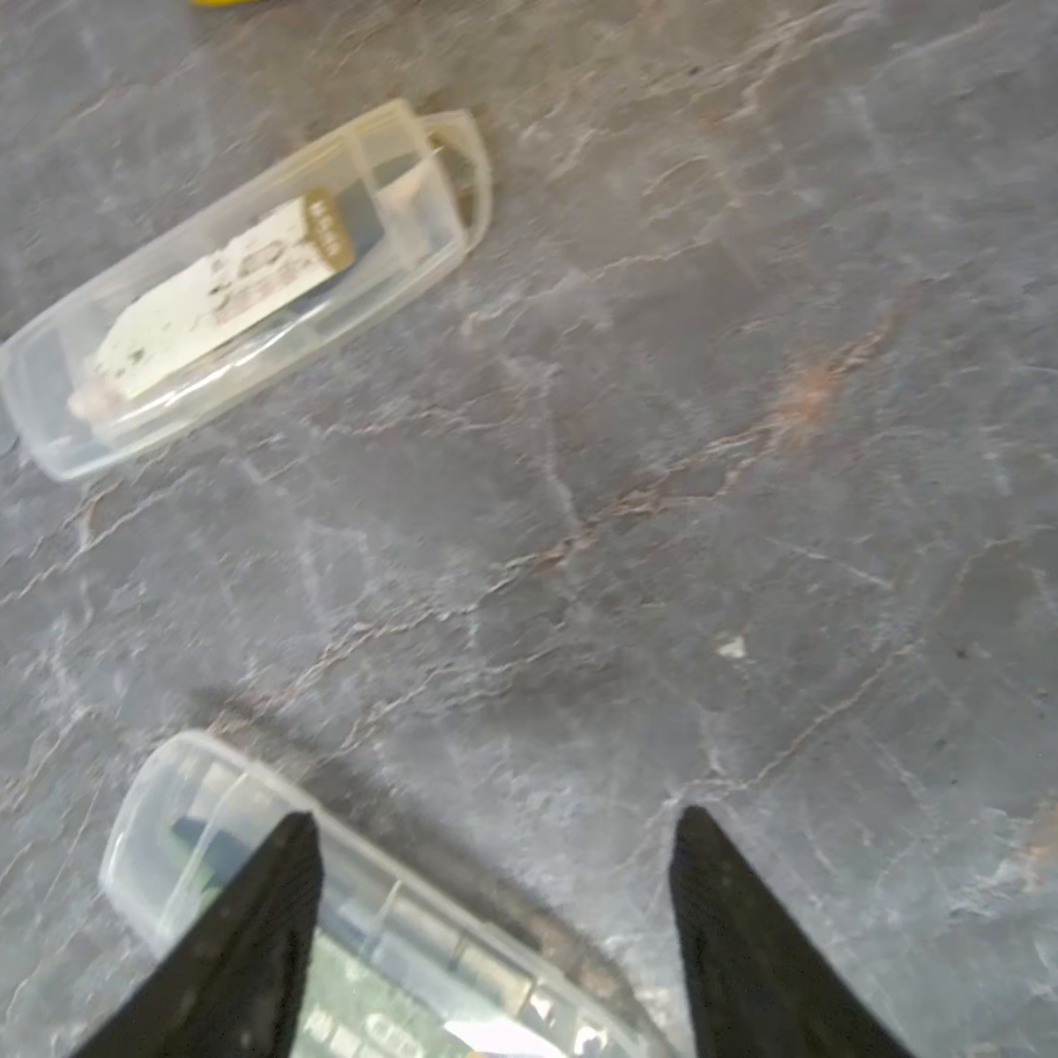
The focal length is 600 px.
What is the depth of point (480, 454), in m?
0.153
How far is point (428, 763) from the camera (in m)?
0.147
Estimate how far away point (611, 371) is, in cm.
14.9
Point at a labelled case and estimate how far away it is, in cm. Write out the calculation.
Position in the image: (397, 167)
Edge pixels: (16, 425), (484, 149)
Span in pixels = √((484 − 16)² + (425 − 149)²) = 543 px
True span ≈ 14.4 cm
Distance = focal length × true span / span in pixels = 600 × 14.4 / 543 = 15.9 cm
